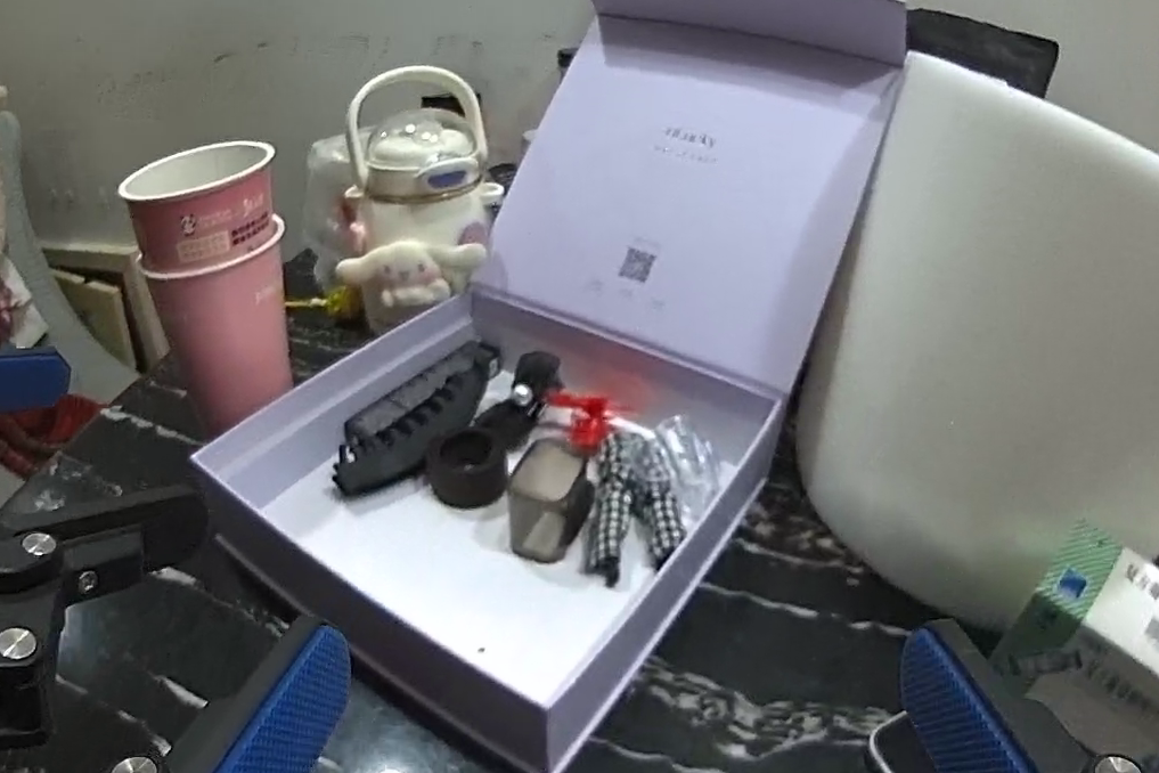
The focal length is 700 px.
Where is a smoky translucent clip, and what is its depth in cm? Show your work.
Pixel: (547, 514)
Opposite edges: (522, 558), (570, 442)
Size in pixels = √((570 - 522)² + (558 - 442)²) = 126 px
Physical size ≈ 6.2 cm
Distance from the camera = focal length · physical size / size in pixels = 700 · 6.2 / 126 = 34.4 cm
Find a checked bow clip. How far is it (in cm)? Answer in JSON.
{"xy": [634, 502], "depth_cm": 36.3}
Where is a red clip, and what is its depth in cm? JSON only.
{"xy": [585, 418], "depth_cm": 40.8}
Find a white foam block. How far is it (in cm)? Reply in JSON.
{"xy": [1038, 350], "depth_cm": 25.3}
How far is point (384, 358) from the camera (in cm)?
40.5
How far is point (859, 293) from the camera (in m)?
0.358
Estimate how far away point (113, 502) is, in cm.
11.5
